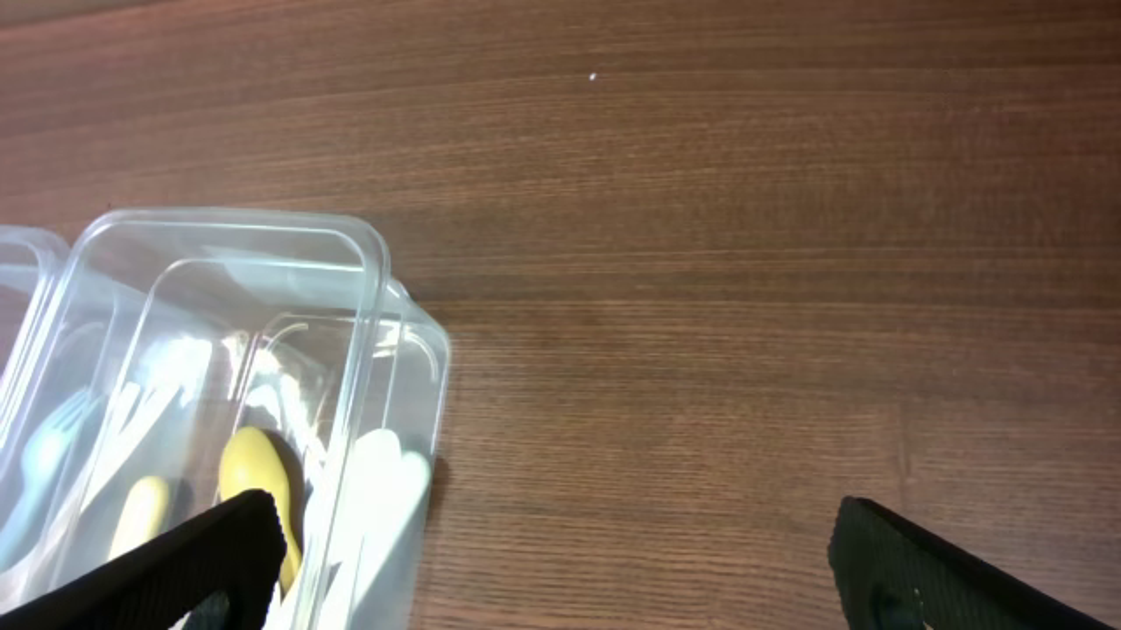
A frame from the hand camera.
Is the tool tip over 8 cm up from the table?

yes

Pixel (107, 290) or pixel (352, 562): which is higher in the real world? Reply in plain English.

It's pixel (107, 290).

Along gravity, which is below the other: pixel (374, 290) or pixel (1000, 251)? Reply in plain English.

Pixel (1000, 251) is lower.

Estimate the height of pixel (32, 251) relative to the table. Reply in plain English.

Its height is 9.8 cm.

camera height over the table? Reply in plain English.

It's 25.9 cm up.

